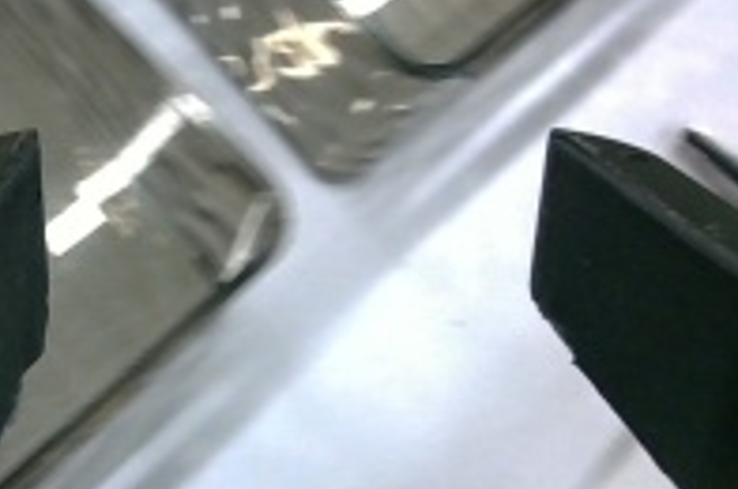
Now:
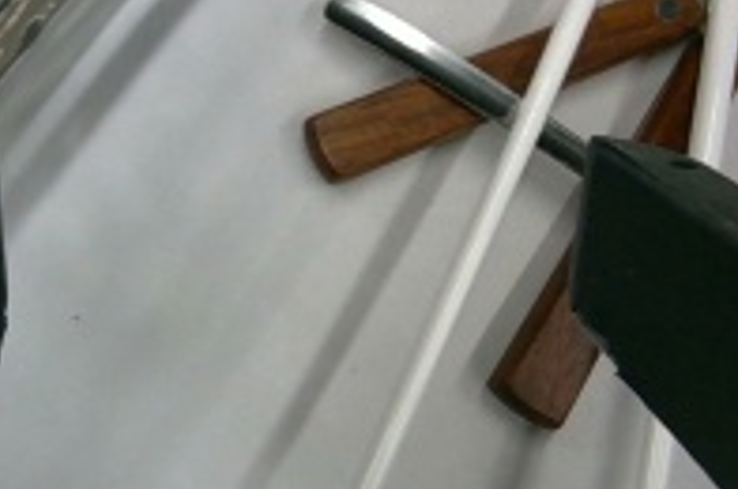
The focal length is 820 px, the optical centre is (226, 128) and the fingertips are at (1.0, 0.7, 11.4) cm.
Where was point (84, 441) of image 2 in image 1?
[450, 423]
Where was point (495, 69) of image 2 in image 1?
out of view
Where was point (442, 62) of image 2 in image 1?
out of view
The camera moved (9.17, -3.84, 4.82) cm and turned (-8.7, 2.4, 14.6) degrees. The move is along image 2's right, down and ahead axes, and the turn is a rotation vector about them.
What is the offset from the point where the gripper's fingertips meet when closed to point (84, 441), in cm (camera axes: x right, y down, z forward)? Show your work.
In image 1: (450, 423)
Lens distortion: small
With the camera's turn undone = (450, 423) rotated by (8.7, -2.4, -14.6) degrees = (455, 230)
Shift in x = 455 - 84 = 371 px
Pixels from centre = 455 - 226 = 229 px
Depth = (focal length * move right - pixels from centre * move ahead) / shift = (820 * 9.17 - 229 * 4.82) / 371 = (7519.4 - 1103.78) / 371 = 6415.62 / 371 = 17.3 cm
Right of the camera = (x - centre x) * depth / focal length = (84 - 226) * 17.3 / 820 = -3.0 cm
Down from the camera = (y - centre y) * depth / focal length = (441 - 128) * 17.3 / 820 = 6.6 cm
From the fingertips = (right, down, depth) - fingertips = (-3.0, 6.6, 17.3) - (1.0, 0.7, 11.4) = (-4.0, 5.9, 5.9) cm
Would closing now pinch that exact spot? no
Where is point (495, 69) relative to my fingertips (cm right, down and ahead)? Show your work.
In image 1: out of view, so can't triangulate
Depth by eye ~ 18.3 cm
Right of the camera = (x - centre x) * depth / focal length = (495 - 226) * 18.3 / 820 = 6.0 cm
Down from the camera = (y - centre y) * depth / focal length = (69 - 128) * 18.3 / 820 = -1.3 cm
From the fingertips = (right, down, depth) - fingertips = (6.0, -1.3, 18.3) - (1.0, 0.7, 11.4) = (5.0, -2.0, 6.9) cm
Would closing now pinch that exact spot? no
